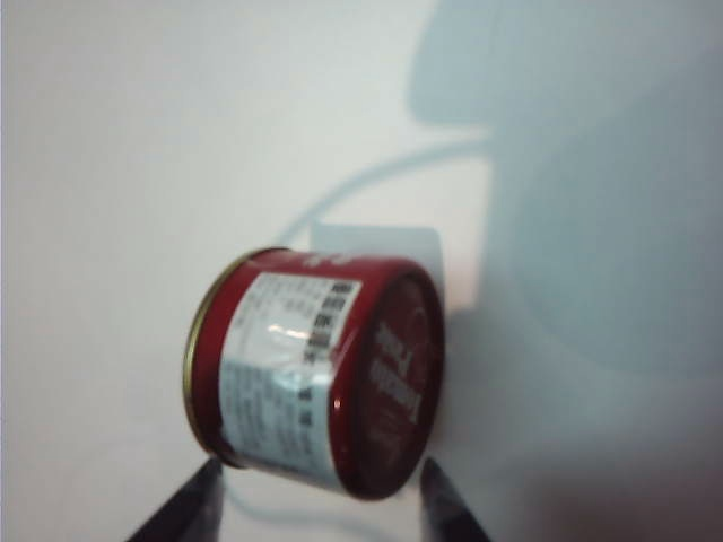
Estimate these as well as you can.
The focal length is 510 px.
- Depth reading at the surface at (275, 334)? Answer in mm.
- about 94mm
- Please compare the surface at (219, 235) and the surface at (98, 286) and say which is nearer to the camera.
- the surface at (219, 235)
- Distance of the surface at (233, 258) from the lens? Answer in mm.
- about 163mm
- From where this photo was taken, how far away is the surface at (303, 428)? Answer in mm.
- about 91mm
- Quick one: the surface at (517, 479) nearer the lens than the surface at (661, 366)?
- no
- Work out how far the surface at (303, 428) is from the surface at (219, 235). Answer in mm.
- about 91mm
